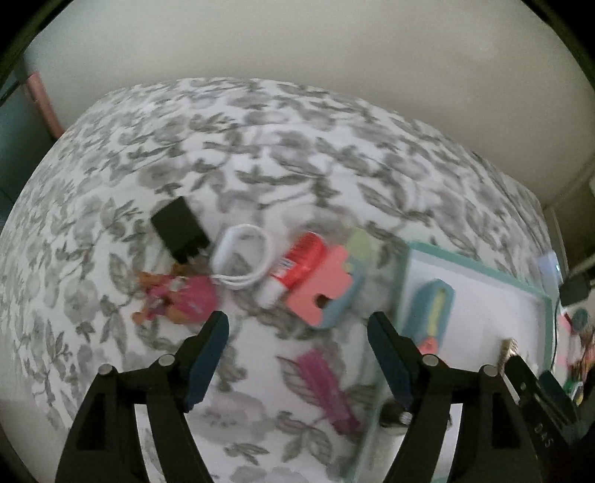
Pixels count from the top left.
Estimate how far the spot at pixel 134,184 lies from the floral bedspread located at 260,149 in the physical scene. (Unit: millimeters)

It comes to 169 millimeters.

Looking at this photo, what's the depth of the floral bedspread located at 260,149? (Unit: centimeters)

The floral bedspread located at 260,149 sits about 25.8 centimeters away.

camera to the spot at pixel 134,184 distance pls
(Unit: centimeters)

Around 22.5 centimeters.

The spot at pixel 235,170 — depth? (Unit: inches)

Approximately 9.5 inches.

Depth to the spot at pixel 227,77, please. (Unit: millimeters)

Looks like 356 millimeters.

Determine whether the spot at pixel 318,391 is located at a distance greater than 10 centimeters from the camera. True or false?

True

